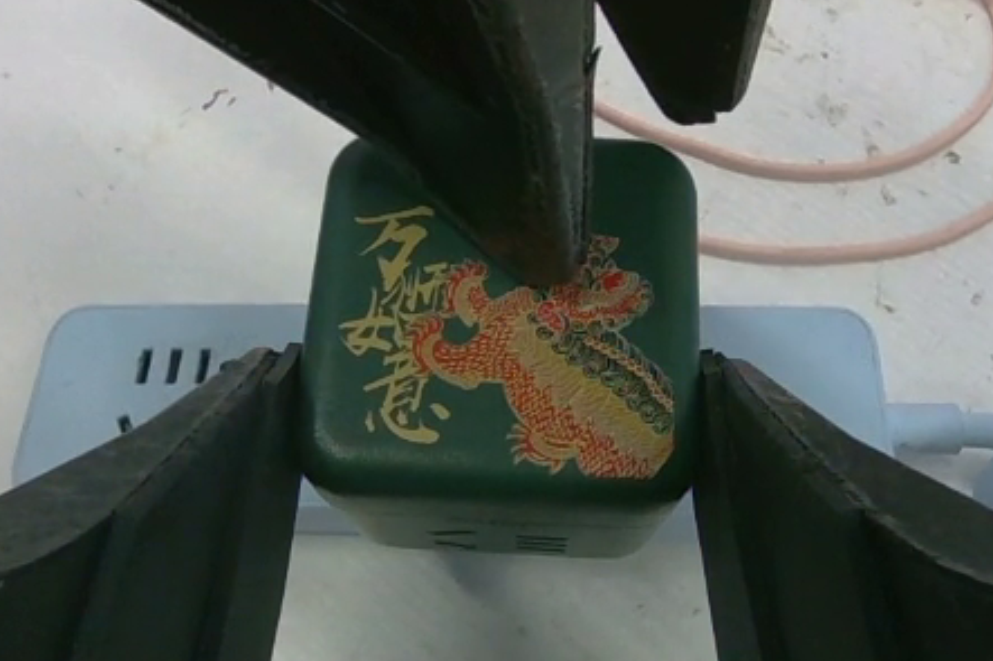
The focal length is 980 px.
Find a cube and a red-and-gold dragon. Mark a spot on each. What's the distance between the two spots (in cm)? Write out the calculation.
Cube: pixel (494, 390), depth ~ 13.1 cm
Red-and-gold dragon: pixel (586, 390), depth ~ 13.1 cm
Difference in the image plane ~ 1.2 cm
Depth difference = 13.1 - 13.1 = 0.0 cm
Distance = sqrt(difference in the image plane**2 + depth difference**2) = sqrt(1.2**2 + 0.0**2) = 1.2 cm
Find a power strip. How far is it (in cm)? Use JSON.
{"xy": [124, 355], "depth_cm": 20.5}
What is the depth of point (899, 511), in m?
0.084
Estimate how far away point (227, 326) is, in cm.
20.9
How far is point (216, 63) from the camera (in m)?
0.283
